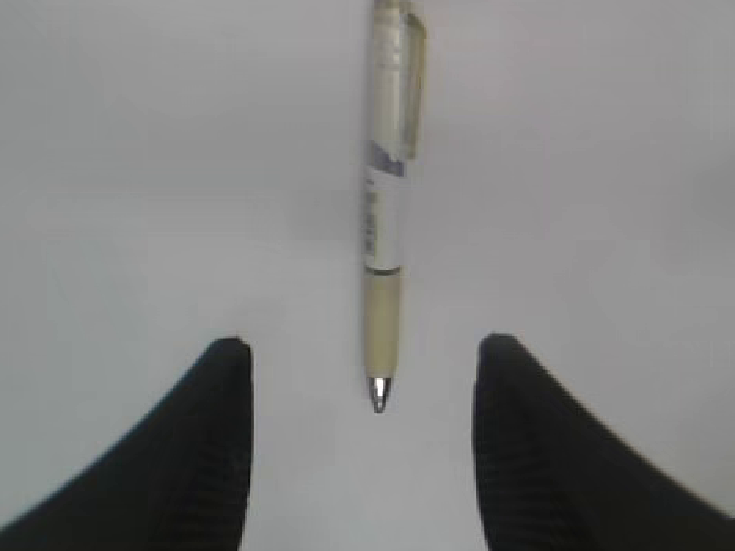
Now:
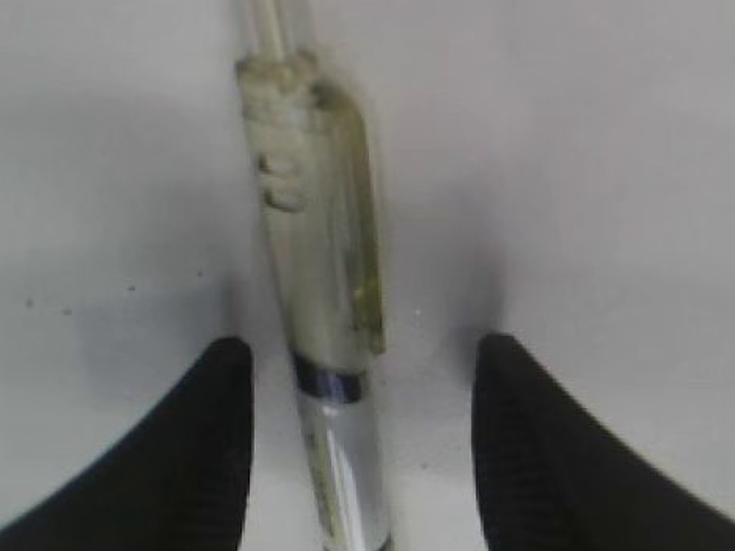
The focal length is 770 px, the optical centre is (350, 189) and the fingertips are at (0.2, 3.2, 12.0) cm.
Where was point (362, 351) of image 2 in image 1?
[405, 150]
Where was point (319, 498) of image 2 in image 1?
[370, 232]
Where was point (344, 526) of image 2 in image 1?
[382, 248]
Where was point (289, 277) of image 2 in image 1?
[380, 103]
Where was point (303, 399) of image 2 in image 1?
[371, 170]
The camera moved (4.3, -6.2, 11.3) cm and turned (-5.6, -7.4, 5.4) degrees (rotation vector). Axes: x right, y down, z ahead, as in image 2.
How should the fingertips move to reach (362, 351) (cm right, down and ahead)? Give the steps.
Same point in image 1: (405, 150)
Lens distortion: small
Without the rotation = (405, 150) rotated by (5.6, 7.4, -5.4) degrees = (500, 63)
Parallax in y = 63 - 351 = -288 px
Pixels from centre = 63 - 189 = -126 px
Depth = (focal length * move down - pixels from centre * move ahead) / parallax = (770 * (-6.2) - (-126) * 11.3) / (-288) = (-4774 - (-1423.8)) / (-288) = -3350.2 / (-288) = 11.6 cm
Right of the camera = (x - centre x) * depth / focal length = (362 - 350) * 11.6 / 770 = 0.2 cm
Down from the camera = (y - centre y) * depth / focal length = (351 - 189) * 11.6 / 770 = 2.4 cm
Offset = (right, down, depth) - fingertips = (0.2, 2.4, 11.6) - (0.2, 3.2, 12.0) = (0.0, -0.8, -0.4) cm
Would the fingertips close on that exact spot? yes
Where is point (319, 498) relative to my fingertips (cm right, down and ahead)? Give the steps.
Same point in image 1: (370, 232)
Lens distortion: small
Without the rotation = (370, 232) rotated by (5.6, 7.4, -5.4) degrees = (471, 150)
Parallax in y = 150 - 498 = -348 px
Pixels from centre = 150 - 189 = -39 px
Depth = (focal length * move down - pixels from centre * move ahead) / parallax = (770 * (-6.2) - (-39) * 11.3) / (-348) = (-4774 - (-440.7)) / (-348) = -4333.3 / (-348) = 12.5 cm
Right of the camera = (x - centre x) * depth / focal length = (319 - 350) * 12.5 / 770 = -0.5 cm
Down from the camera = (y - centre y) * depth / focal length = (498 - 189) * 12.5 / 770 = 5.0 cm
Offset = (right, down, depth) - fingertips = (-0.5, 5.0, 12.5) - (0.2, 3.2, 12.0) = (-0.7, 1.8, 0.5) cm
Would the fingertips close on that exact spot? maybe
